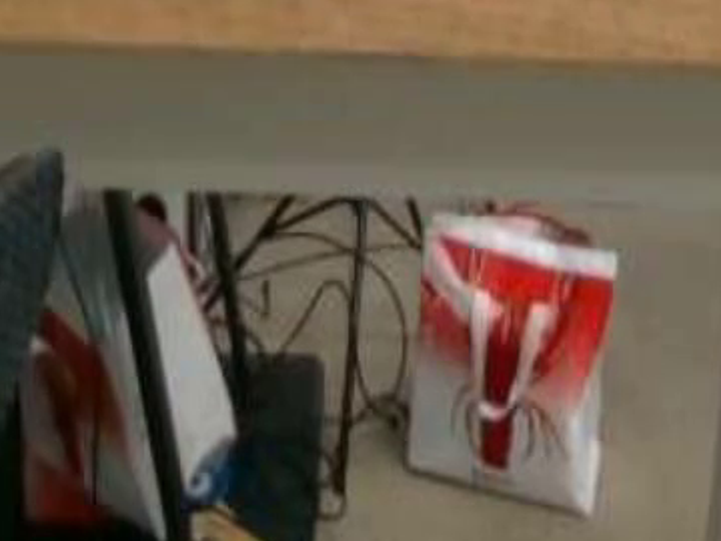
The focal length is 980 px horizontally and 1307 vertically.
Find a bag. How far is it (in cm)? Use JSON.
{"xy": [515, 289], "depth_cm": 146.0}
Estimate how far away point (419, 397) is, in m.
1.542
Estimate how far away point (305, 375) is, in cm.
163.0
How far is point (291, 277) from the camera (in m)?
2.198
